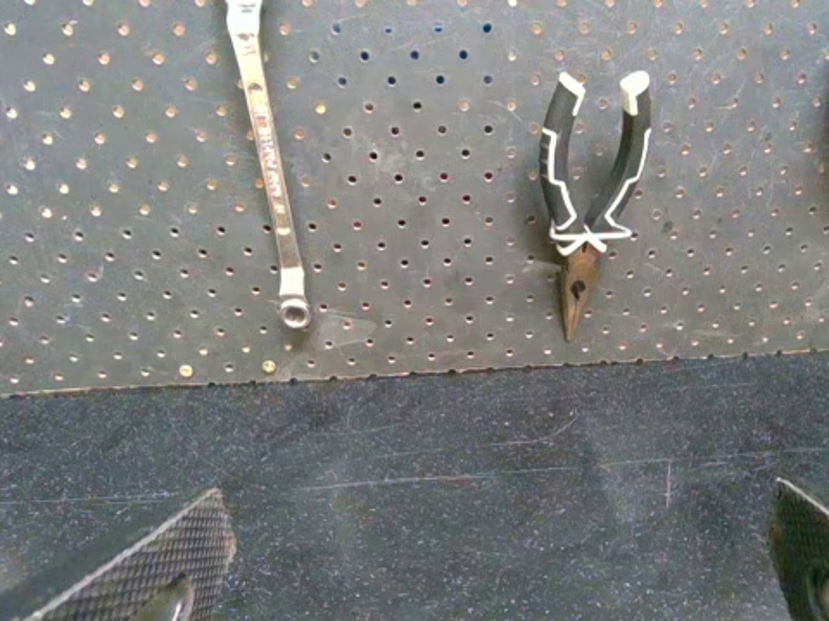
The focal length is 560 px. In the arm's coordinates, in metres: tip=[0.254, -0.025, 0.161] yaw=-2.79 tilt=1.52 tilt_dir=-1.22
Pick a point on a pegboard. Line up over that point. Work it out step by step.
Pegboard: at (120, 207)
Where the gripper would land: below the picture
Error right in the picture ~ -0.220 m
Error up in the picture ~ 0.219 m
Picture right, in the arm's axes = (cos(yaw), sin(yaw)) = (cos(-2.79), sin(-2.79)) = (-0.939, -0.344)
Picture up, in the arm's axes = (-sin(yaw), cos(yaw)) = (0.344, -0.939)
Move = error right * picture right + error up * picture up = -0.220 * (-0.939, -0.344) + 0.219 * (0.344, -0.939) = (0.282, -0.130) m
Goal = tip + move = (0.254, -0.025) + (0.282, -0.130) = (0.536, -0.155) m
Length of the move = sqrt(0.282**2 + (-0.130)**2) = 0.311 m
Lined up before moving (within 0.02 m)? 0.311 >= 0.02, so no
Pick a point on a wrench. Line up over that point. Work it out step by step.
Wrench: at (268, 157)
Where the gripper would land: below the picture
Error right in the picture ~ -0.132 m
Error up in the picture ~ 0.224 m
Picture right, in the arm's axes = (cos(yaw), sin(yaw)) = (cos(-2.79), sin(-2.79)) = (-0.939, -0.344)
Picture up, in the arm's axes = (-sin(yaw), cos(yaw)) = (0.344, -0.939)
Move = error right * picture right + error up * picture up = -0.132 * (-0.939, -0.344) + 0.224 * (0.344, -0.939) = (0.201, -0.165) m
Goal = tip + move = (0.254, -0.025) + (0.201, -0.165) = (0.455, -0.190) m
Length of the move = sqrt(0.201**2 + (-0.165)**2) = 0.260 m
Lined up before moving (within 0.02 m)? 0.260 >= 0.02, so no
